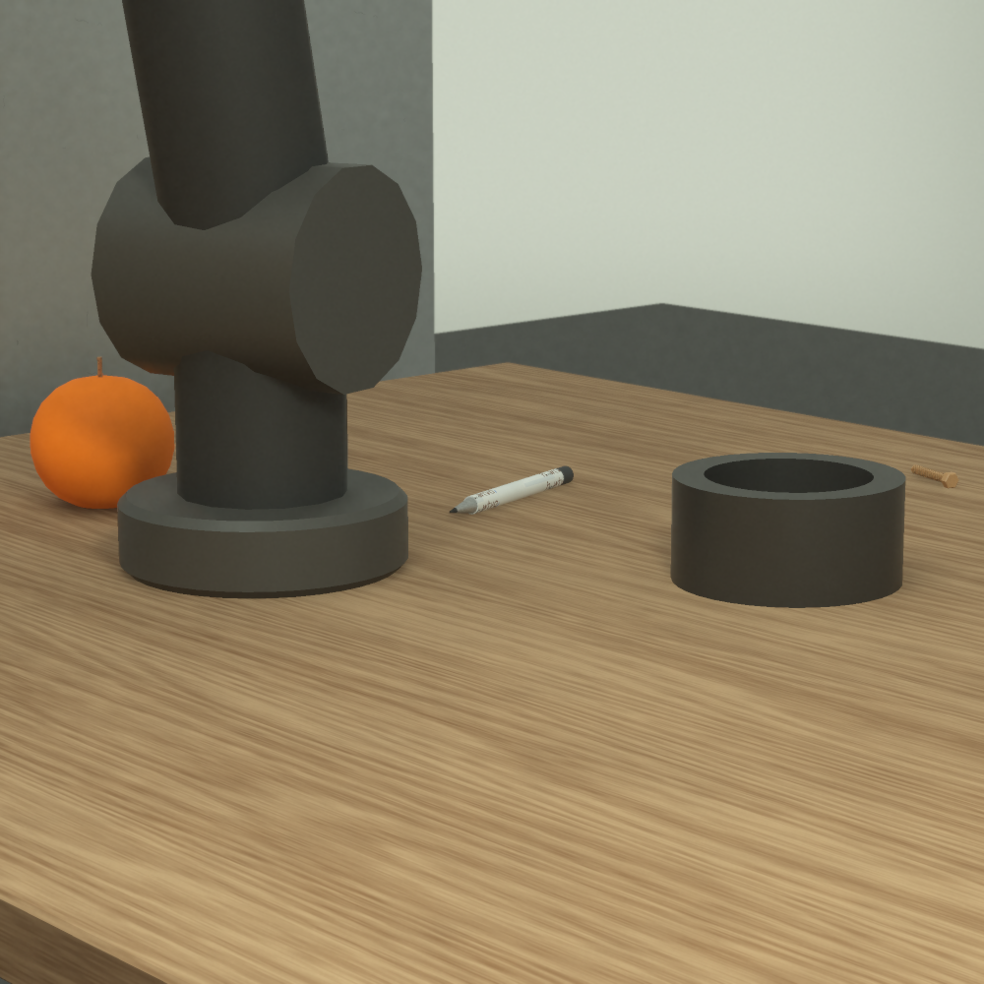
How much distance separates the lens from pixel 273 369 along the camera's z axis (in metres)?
1.148

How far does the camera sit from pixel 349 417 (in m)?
1.582

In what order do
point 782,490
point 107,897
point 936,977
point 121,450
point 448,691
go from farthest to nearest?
point 121,450
point 782,490
point 448,691
point 107,897
point 936,977

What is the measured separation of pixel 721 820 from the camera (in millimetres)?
864

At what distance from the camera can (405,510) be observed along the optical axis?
1.200 meters

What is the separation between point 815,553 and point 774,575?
0.020 meters

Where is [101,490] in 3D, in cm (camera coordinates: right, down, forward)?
(-19.5, -0.1, 130.6)

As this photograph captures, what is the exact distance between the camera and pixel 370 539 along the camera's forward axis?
1.168 metres

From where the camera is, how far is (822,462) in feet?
3.962

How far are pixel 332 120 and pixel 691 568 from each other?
27.48 inches

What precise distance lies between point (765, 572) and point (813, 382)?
5.284 m

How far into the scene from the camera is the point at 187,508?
1.172 m

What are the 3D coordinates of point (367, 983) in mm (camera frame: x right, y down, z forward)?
(-35, 137, 731)

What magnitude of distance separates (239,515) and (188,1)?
225mm

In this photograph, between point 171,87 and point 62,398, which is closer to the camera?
point 171,87

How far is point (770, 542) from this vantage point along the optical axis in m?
1.130

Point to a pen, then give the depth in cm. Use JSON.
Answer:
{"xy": [515, 491], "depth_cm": 134.2}

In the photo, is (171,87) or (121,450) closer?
(171,87)
